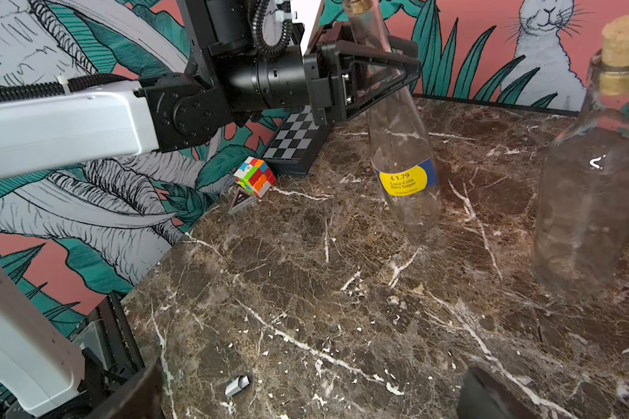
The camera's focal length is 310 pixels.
| the cork at pixel (x=628, y=36) lateral displacement from the jaws | 6.8 inches to the right |
| the label lateral position vs fingertips | 4.3 inches to the right |
| wrist cam up-down from the gripper's centerline to the cork at pixel (x=628, y=36) | 3.4 inches up |
| L/R offset from the jaws to the bottle at pixel (x=600, y=164) | 7.7 inches to the right |
| the cork at pixel (x=628, y=36) depth along approach from the jaw tips | 5.1 inches |
